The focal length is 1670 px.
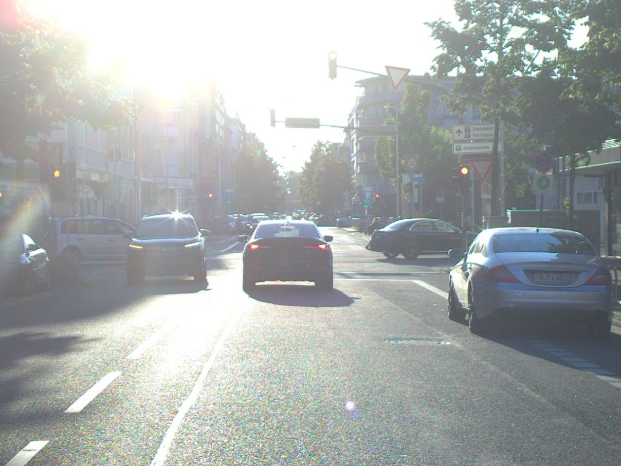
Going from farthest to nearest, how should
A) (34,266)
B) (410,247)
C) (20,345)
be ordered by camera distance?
(410,247) > (34,266) > (20,345)

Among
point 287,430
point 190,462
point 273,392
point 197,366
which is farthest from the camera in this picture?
point 197,366

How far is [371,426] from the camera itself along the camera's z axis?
457 inches

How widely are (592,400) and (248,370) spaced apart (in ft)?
11.1

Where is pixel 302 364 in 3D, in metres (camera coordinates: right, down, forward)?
(-0.08, 1.27, 16.13)

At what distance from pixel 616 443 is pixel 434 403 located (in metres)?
2.26

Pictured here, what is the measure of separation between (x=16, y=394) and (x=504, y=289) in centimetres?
879

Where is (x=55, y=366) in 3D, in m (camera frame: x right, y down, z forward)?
(-2.45, 1.28, 16.03)

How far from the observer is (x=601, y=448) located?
10892 mm

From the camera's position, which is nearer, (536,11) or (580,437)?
(580,437)

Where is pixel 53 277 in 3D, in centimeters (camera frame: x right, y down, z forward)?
(-532, 91, 3446)

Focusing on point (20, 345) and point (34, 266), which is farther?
point (34, 266)

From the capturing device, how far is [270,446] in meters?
10.5

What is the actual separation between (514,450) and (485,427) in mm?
1037

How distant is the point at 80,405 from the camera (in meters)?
12.8

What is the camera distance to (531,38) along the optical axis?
43871 mm

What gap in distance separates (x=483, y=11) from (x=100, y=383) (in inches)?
1271

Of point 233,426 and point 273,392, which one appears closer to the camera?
point 233,426

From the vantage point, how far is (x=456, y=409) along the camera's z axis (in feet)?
41.8

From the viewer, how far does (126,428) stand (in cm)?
1127

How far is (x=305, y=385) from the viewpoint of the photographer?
1411 centimetres

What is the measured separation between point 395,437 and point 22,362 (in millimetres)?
6538

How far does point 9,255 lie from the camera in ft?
100
